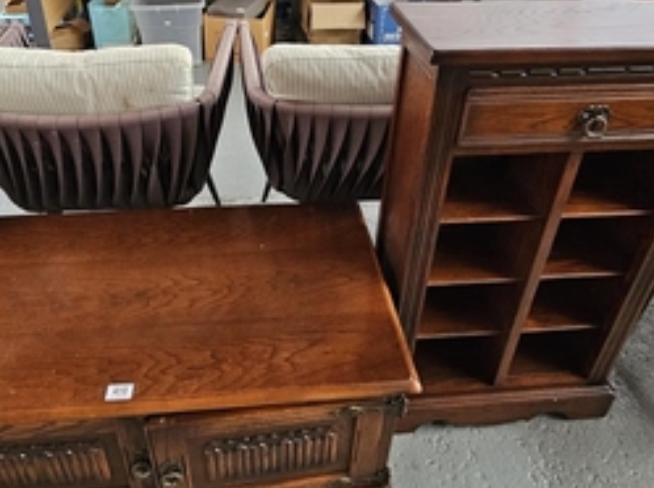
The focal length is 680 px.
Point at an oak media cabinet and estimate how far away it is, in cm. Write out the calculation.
Position in the image: (547, 187)
Endpoints: (411, 428), (636, 3)
Apparent size = √((636 - 411)² + (428 - 3)²) = 481 px
True size ≈ 83.9 cm
Depth = focal length · true size / apparent size = 680 · 83.9 / 481 = 118.6 cm
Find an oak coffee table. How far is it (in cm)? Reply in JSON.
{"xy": [145, 379], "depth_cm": 108.2}
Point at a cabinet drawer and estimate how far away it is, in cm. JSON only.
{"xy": [589, 114], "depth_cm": 107.3}
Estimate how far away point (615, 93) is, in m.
1.06
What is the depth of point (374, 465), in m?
1.24
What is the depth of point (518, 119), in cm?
106.9
